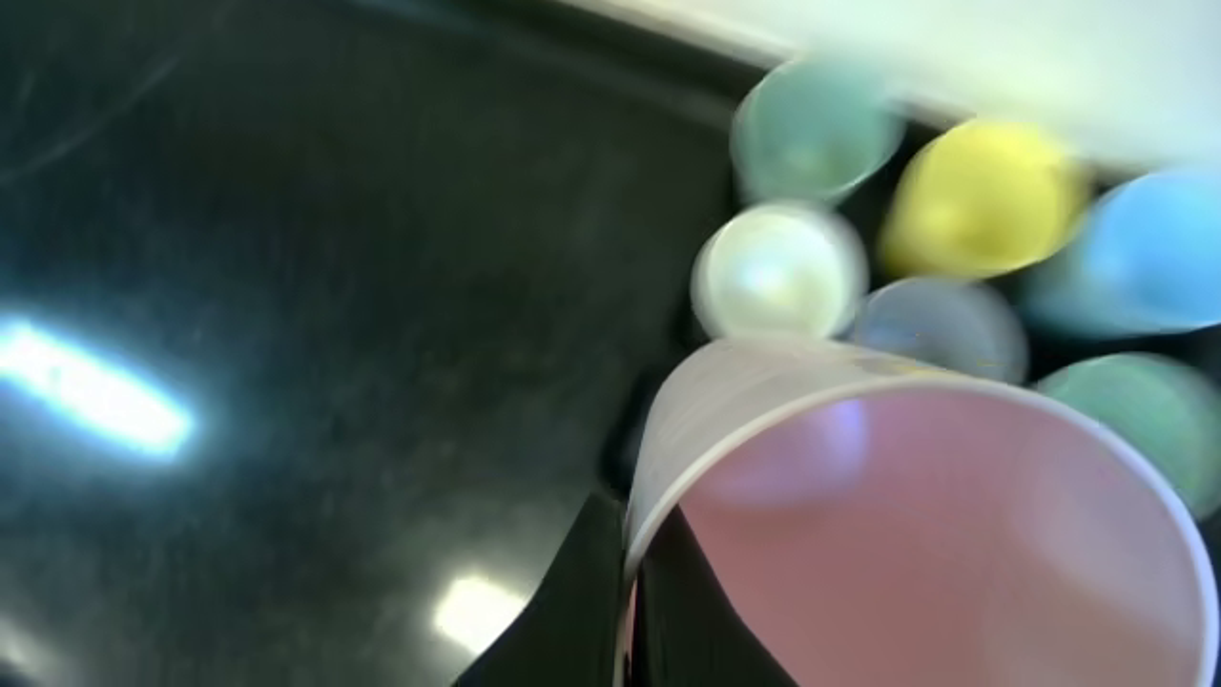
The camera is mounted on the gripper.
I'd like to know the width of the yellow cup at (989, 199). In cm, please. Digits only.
8.9
